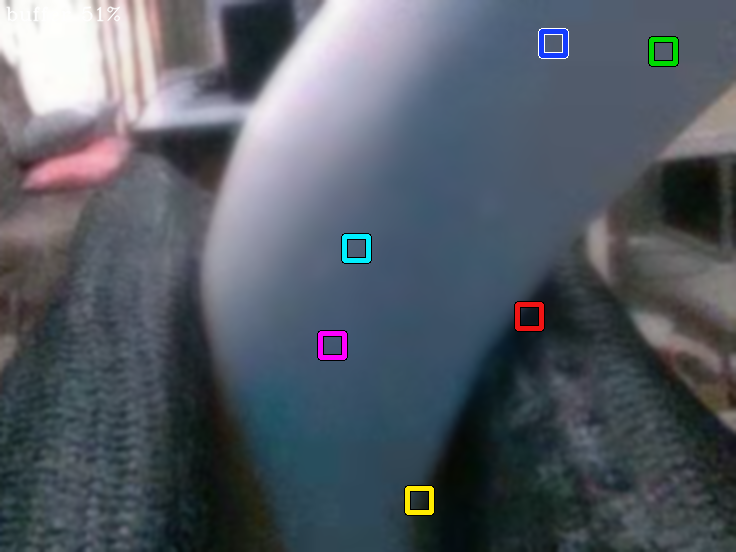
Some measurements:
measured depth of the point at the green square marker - 6.7 cm
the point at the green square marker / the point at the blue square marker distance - 0.7 cm
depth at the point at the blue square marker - 6.5 cm
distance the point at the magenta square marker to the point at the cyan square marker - 0.7 cm
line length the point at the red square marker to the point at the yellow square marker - 1.5 cm
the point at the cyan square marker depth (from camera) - 6.8 cm
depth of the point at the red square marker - 7.4 cm
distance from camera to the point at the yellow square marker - 7.6 cm
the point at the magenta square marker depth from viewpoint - 7.0 cm
